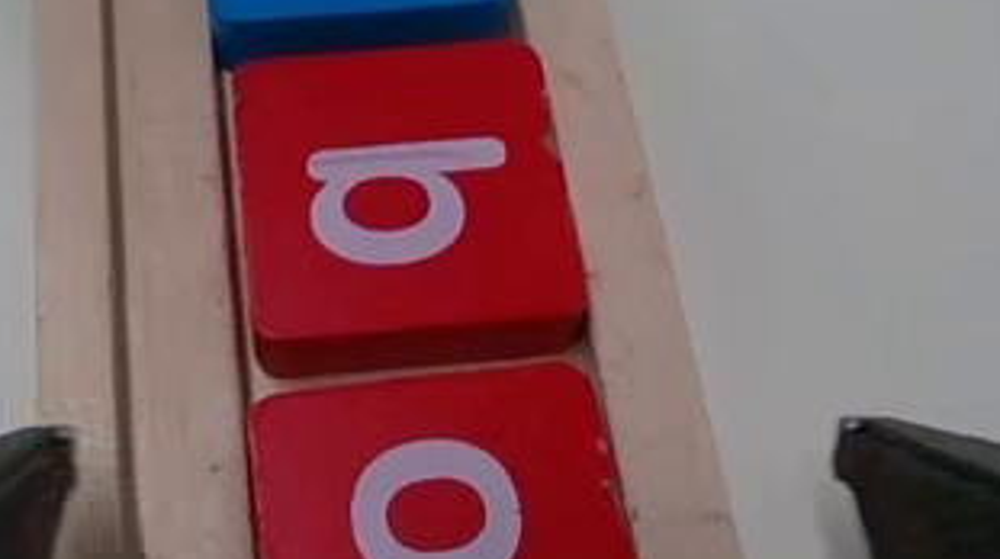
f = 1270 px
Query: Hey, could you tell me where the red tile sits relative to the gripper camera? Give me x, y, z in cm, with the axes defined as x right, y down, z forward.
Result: (0.7, -1.0, 11.0)
